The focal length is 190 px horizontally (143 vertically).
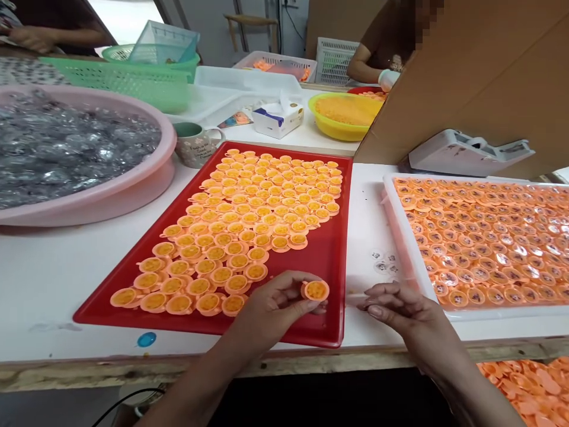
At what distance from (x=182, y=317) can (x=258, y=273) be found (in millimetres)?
127

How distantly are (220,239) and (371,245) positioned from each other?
0.998 ft

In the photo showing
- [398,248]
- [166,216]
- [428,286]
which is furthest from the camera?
[166,216]

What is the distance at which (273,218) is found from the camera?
15.60 inches

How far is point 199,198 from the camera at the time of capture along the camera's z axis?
43.1cm

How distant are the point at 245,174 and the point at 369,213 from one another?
1.058 ft

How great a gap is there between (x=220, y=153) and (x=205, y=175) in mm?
97

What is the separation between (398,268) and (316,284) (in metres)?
0.194

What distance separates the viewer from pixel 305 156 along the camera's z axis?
50.5 centimetres

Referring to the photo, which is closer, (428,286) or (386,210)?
(428,286)

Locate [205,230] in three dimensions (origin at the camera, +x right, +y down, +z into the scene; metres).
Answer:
(-0.146, 0.043, 0.385)

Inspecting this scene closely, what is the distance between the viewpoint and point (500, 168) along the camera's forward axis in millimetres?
367

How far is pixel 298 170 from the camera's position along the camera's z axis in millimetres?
477

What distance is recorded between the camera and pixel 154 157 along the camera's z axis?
1.143ft

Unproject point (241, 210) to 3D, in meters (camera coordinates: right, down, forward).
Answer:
(-0.087, -0.010, 0.413)

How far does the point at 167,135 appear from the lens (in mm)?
380

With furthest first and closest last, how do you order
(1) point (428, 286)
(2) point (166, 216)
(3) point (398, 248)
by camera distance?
(2) point (166, 216), (3) point (398, 248), (1) point (428, 286)

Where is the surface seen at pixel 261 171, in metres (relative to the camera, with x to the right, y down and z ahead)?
(-0.054, -0.139, 0.478)

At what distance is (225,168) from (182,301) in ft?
1.184

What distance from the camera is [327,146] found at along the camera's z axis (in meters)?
0.585

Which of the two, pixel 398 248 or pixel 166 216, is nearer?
pixel 398 248

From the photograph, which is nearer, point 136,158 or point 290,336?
point 290,336

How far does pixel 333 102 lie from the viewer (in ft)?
1.892
